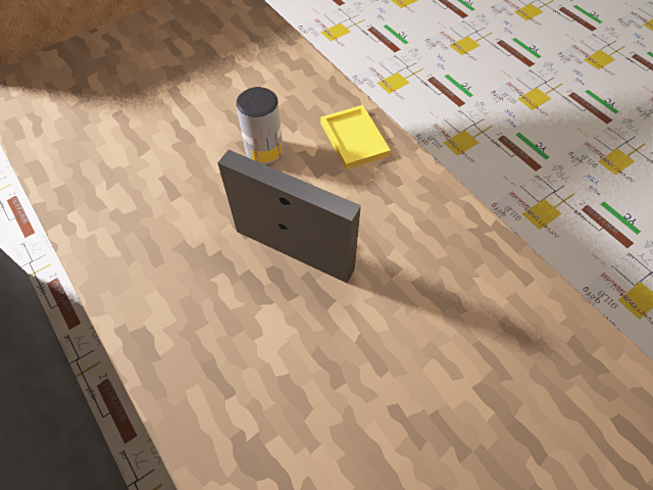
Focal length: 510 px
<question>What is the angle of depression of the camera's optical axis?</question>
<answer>59°.</answer>
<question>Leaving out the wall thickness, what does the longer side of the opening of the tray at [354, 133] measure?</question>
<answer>10.4 cm.</answer>
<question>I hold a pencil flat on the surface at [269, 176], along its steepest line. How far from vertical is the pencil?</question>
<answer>90°.</answer>
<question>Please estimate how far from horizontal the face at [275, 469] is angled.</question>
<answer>0°.</answer>
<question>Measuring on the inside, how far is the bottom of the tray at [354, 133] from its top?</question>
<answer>0.9 cm.</answer>
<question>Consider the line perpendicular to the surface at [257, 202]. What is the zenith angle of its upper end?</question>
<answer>90°.</answer>
